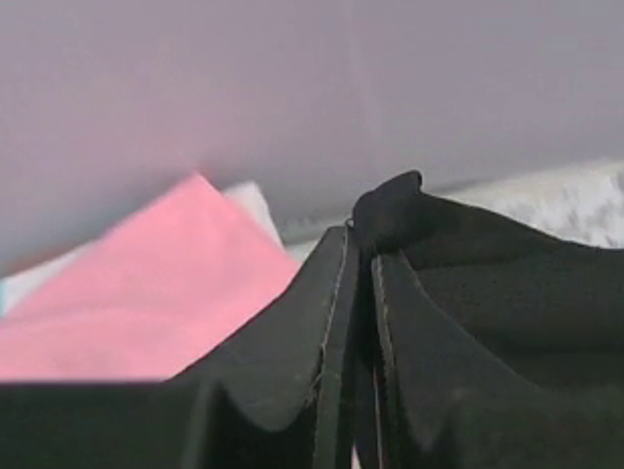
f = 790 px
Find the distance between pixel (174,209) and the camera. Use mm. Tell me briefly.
Close to 666 millimeters.

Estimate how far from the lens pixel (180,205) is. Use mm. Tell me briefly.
Its depth is about 667 millimeters.

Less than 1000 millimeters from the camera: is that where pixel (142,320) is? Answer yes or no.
yes

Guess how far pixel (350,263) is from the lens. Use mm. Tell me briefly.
Approximately 126 millimeters.

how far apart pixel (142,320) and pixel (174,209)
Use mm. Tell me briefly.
About 104 millimeters apart.

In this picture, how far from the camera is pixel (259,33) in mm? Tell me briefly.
Approximately 576 millimeters.

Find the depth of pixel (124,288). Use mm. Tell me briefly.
About 629 millimeters from the camera.

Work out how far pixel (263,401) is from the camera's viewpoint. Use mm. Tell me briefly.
About 75 millimeters.

